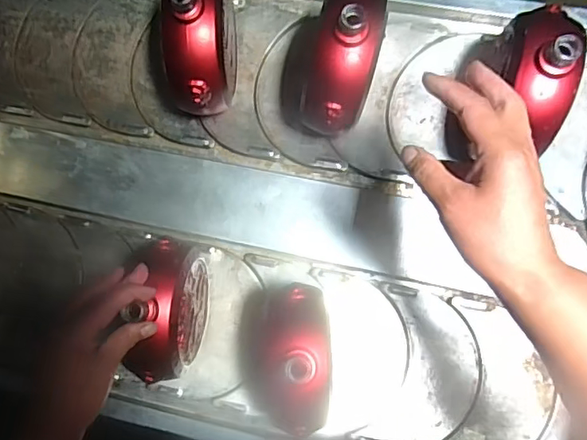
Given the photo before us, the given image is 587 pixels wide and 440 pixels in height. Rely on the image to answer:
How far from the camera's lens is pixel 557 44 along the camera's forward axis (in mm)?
443

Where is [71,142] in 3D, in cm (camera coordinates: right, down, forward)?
(-26.0, -9.0, 58.7)

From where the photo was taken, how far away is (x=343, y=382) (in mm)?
560

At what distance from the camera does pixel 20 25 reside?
62.5 cm

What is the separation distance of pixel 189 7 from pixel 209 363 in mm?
364

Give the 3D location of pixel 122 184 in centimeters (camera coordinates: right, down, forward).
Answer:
(-19.9, -4.1, 58.5)

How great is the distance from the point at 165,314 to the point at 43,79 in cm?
36.5

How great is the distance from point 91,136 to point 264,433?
0.40m

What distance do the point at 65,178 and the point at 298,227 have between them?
0.918 feet

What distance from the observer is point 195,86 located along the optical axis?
1.646 feet

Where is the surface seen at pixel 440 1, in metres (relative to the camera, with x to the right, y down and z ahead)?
(0.159, -0.238, 0.609)

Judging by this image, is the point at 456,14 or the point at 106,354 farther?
the point at 456,14

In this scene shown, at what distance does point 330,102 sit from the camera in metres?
0.49

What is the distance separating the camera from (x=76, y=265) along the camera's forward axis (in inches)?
23.02

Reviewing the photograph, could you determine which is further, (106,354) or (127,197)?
(127,197)

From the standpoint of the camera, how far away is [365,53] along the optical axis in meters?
0.48

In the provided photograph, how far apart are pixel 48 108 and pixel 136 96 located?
11.2cm

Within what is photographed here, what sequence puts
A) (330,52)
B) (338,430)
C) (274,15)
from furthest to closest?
(274,15) → (338,430) → (330,52)

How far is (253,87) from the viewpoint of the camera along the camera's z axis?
23.94 inches

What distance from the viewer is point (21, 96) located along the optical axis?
0.62 metres

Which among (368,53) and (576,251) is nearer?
(368,53)

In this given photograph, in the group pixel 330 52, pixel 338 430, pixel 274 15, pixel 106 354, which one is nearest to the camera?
pixel 106 354

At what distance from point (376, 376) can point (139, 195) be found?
335 mm
